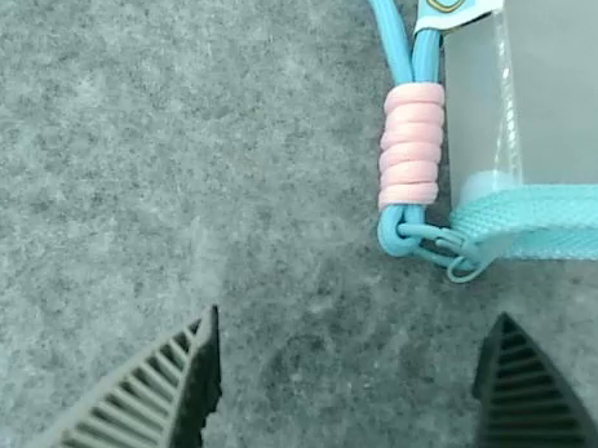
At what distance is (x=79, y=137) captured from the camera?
17.9 centimetres

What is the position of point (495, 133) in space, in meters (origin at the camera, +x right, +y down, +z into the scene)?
(0.056, -0.026, 0.171)

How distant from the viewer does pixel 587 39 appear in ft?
0.617

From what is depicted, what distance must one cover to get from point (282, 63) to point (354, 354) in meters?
0.093

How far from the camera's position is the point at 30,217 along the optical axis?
17.0 centimetres

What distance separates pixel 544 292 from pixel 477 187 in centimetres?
3.4

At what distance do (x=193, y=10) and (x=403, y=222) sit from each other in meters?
0.099

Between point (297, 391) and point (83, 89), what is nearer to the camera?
point (297, 391)

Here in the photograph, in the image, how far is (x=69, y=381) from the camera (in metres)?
0.154

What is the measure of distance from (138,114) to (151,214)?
0.111ft

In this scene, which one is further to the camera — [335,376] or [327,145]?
[327,145]

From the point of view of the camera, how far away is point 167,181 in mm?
174

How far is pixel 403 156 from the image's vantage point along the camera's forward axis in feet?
0.527

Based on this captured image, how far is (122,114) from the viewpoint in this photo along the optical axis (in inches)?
7.13

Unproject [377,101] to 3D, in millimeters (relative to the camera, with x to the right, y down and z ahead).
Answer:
(24, -38, 182)

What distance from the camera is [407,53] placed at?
0.179 metres

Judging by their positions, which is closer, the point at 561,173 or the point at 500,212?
the point at 500,212

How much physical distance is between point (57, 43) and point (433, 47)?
118 millimetres

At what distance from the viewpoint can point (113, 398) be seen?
0.314 feet

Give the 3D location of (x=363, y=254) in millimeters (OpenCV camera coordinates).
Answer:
(18, 9, 166)

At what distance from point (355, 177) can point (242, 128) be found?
0.038 meters
